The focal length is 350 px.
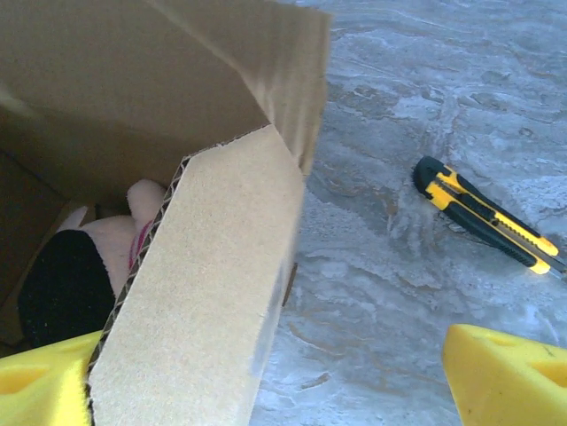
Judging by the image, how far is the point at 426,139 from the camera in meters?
0.363

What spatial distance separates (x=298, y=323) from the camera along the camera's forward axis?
0.290 metres

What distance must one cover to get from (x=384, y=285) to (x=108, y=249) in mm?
220

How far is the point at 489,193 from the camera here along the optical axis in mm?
338

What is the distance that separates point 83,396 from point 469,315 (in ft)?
0.990

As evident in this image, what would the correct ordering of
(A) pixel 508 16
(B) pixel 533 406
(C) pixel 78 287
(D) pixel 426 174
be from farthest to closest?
1. (A) pixel 508 16
2. (D) pixel 426 174
3. (C) pixel 78 287
4. (B) pixel 533 406

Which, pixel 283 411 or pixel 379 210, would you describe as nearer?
pixel 283 411

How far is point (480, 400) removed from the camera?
76mm

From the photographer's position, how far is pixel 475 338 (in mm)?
81

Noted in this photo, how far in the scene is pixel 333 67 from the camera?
40.4 cm

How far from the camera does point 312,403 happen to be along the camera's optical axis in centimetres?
26.6

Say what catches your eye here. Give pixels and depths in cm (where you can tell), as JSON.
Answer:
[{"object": "black-and-yellow utility knife", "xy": [484, 213], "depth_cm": 31.1}, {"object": "plush toy", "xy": [115, 235], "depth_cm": 21.8}, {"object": "box", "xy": [133, 79]}]

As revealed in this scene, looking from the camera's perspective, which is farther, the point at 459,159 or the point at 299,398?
the point at 459,159

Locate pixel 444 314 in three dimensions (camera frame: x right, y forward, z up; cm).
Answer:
(13.6, 29.2, -8.6)

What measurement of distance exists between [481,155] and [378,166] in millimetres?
109

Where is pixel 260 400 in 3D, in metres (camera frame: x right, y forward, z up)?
(-0.018, 0.267, -0.145)

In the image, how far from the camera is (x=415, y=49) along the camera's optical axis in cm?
41.6

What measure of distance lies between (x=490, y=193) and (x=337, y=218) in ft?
0.507
